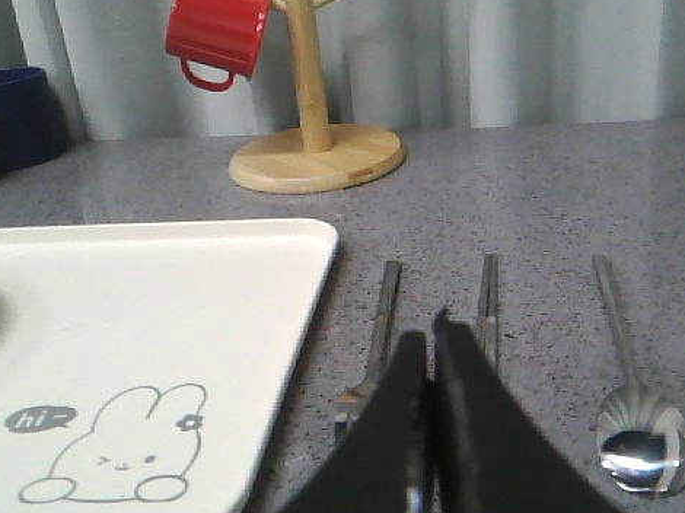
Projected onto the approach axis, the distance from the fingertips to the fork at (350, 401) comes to 153 mm.
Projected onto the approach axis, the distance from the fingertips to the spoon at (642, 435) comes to 137 mm.
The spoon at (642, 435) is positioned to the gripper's right.
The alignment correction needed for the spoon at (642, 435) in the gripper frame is 83 mm right and 123 mm down.
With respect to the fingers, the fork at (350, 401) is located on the left.
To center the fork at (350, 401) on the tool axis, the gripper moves 34 mm left and 121 mm down.
